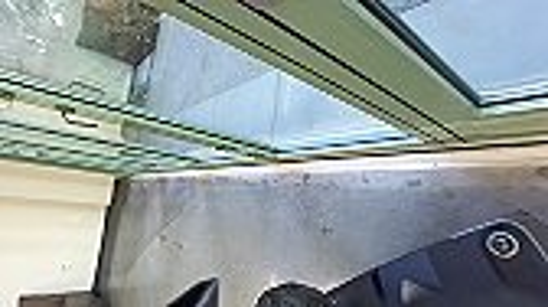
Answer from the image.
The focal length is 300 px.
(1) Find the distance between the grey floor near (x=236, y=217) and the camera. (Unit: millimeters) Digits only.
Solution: 2013
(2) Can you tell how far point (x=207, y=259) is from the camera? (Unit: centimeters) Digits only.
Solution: 220.8
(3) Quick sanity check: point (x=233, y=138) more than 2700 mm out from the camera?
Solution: Nope.
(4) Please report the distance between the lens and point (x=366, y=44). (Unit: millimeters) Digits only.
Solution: 487
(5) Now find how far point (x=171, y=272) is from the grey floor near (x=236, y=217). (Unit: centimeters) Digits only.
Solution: 113.1
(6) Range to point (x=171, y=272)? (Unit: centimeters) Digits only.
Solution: 265.9
